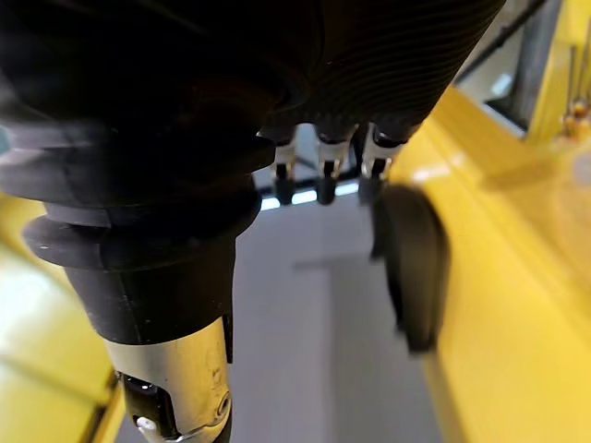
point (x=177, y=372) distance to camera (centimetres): 7.9
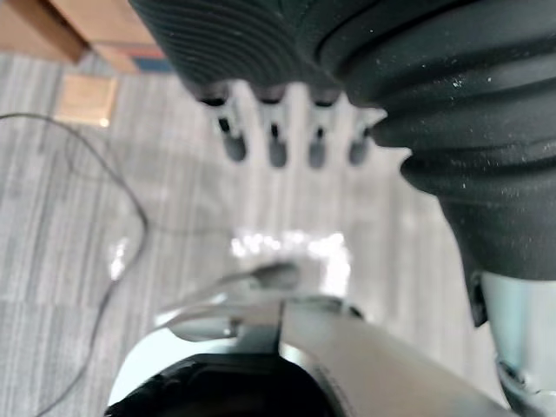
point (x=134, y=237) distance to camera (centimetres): 60.1
